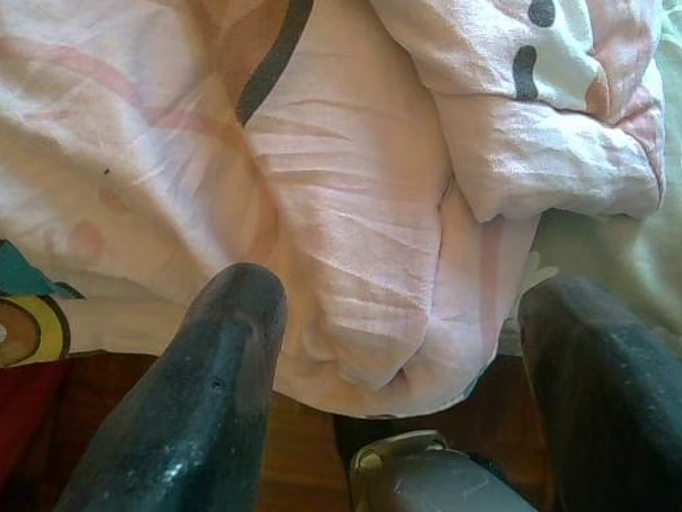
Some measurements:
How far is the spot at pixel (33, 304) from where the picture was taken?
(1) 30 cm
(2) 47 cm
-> (1)
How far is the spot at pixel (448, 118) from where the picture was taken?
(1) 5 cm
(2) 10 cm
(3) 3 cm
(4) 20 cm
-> (4)
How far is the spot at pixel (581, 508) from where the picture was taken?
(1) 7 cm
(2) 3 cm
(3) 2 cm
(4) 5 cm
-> (1)
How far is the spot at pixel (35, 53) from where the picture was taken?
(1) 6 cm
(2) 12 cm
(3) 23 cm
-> (3)
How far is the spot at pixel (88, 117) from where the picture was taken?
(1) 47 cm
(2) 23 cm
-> (2)
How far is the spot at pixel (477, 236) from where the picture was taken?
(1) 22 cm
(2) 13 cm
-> (1)
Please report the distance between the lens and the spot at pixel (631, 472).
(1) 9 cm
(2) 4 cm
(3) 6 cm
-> (3)
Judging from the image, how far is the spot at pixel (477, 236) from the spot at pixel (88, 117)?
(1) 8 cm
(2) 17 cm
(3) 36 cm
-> (2)
